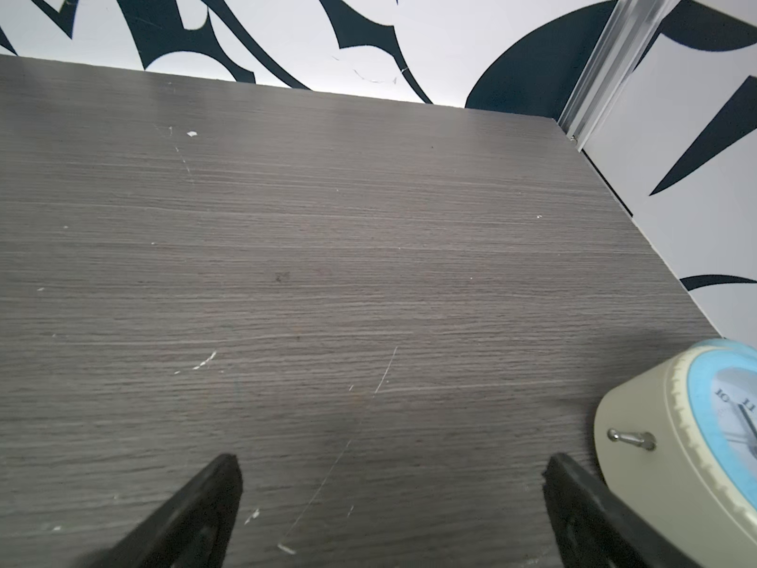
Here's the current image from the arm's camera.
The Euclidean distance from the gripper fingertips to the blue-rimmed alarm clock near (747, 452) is 13.2 cm.
